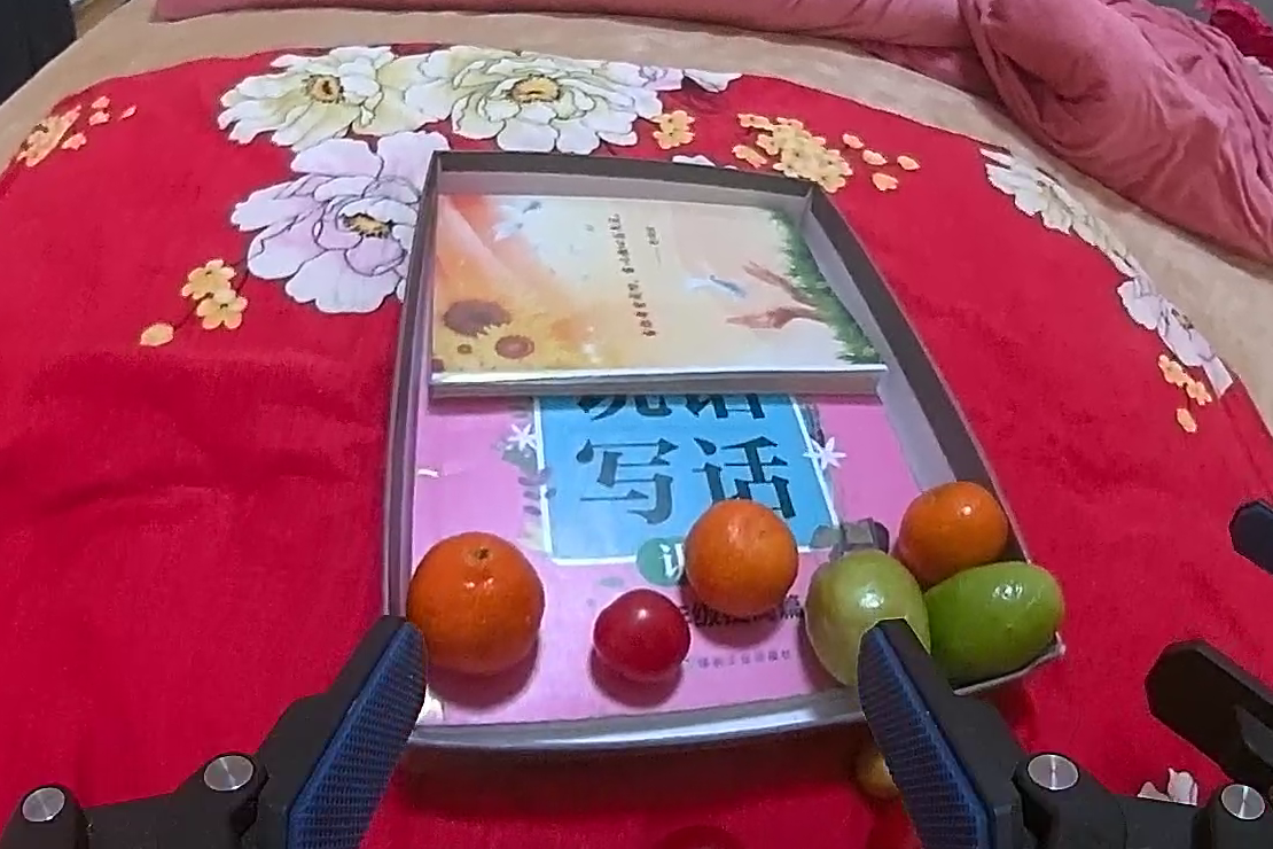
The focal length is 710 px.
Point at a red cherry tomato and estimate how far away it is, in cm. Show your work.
Pixel: (640, 631)
Endpoints: (602, 610), (682, 659)
Size in the image = √((682 − 602)² + (659 − 610)²) = 94 px
True size ≈ 2.8 cm
Distance from the camera = focal length × true size ÷ size in the image = 710 × 2.8 ÷ 94 = 21.1 cm
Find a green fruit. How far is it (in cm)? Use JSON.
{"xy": [857, 590], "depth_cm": 21.1}
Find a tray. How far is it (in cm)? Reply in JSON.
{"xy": [545, 470], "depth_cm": 26.2}
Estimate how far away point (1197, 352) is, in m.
0.40
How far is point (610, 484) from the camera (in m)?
0.26
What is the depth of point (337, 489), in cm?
24.0
